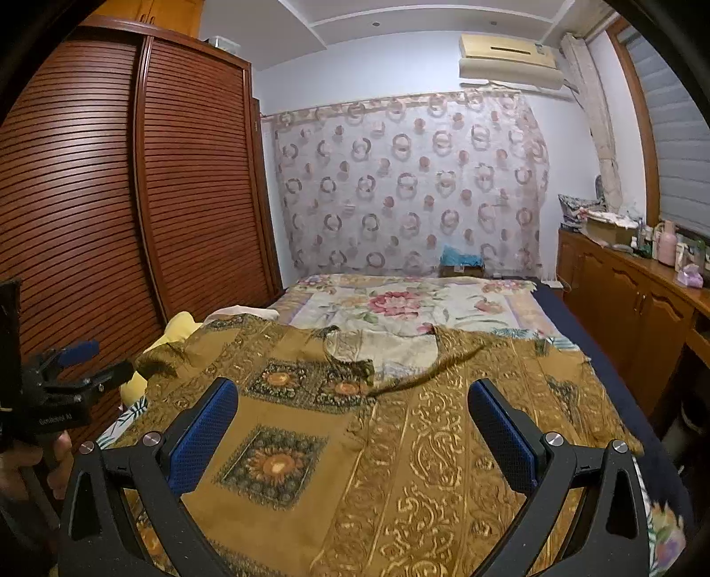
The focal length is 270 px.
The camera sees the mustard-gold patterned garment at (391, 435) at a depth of 26 centimeters.
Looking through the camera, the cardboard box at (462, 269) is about 185 centimeters away.
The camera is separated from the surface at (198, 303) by 97 centimeters.
